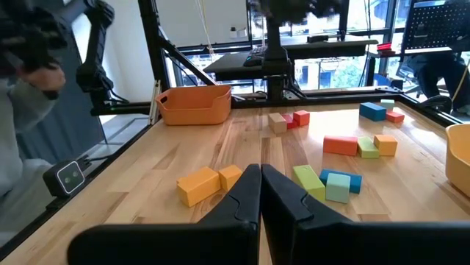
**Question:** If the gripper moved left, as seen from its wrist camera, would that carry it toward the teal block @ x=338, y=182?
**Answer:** no

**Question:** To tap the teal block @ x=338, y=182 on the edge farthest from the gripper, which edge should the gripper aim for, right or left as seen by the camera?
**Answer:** right

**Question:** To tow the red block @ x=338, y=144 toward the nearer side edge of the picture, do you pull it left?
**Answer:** no

